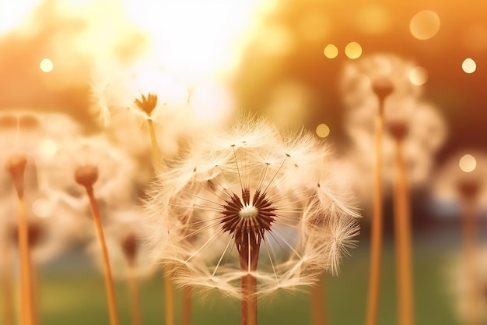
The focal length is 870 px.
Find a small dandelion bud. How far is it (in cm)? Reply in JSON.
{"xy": [17, 171], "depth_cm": 35.7}
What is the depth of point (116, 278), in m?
0.358
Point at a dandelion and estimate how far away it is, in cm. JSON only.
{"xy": [141, 103], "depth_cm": 35.3}
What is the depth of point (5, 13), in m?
0.365
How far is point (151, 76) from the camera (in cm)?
35.5
